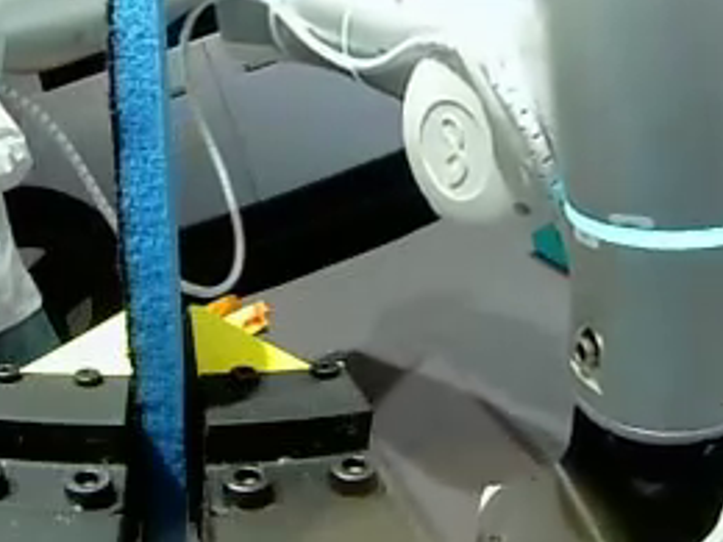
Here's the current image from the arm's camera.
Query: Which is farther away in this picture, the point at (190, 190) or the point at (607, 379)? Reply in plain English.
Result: The point at (190, 190), it's more distant.
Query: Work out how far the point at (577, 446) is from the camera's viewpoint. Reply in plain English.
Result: Maybe 24.8 cm.
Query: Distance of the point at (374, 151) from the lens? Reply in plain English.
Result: Estimated at 272.0 cm.
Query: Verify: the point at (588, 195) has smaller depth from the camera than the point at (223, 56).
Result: yes
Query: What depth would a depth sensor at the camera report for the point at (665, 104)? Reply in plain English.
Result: I'd say 14.3 cm.
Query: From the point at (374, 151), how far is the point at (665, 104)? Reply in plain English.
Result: It's about 262.7 cm.
